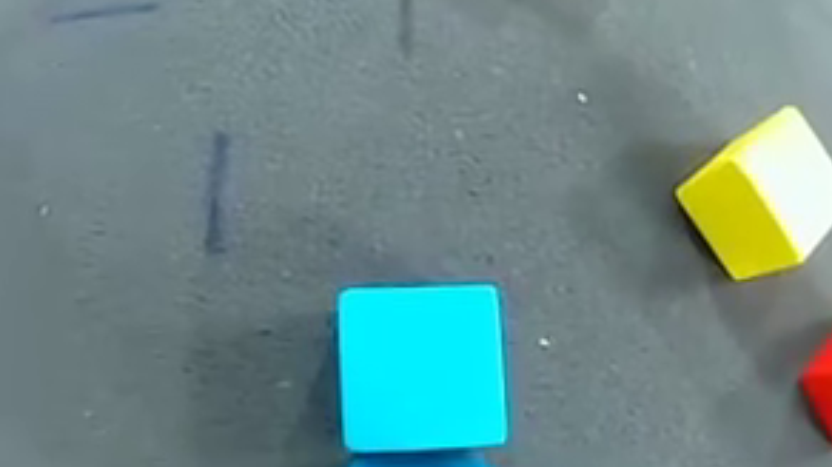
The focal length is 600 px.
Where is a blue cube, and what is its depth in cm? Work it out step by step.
Position in the image: (414, 345)
Opposite edges: (417, 288), (426, 450)
Span in the image = √((426 - 417)² + (450 - 288)²) = 162 px
True span ≈ 3.0 cm
Depth = focal length × true span / span in the image = 600 × 3.0 / 162 = 11.1 cm
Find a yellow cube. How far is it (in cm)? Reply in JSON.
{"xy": [770, 195], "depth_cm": 12.0}
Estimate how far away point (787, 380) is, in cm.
14.9
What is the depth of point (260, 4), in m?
0.14
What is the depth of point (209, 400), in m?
0.13
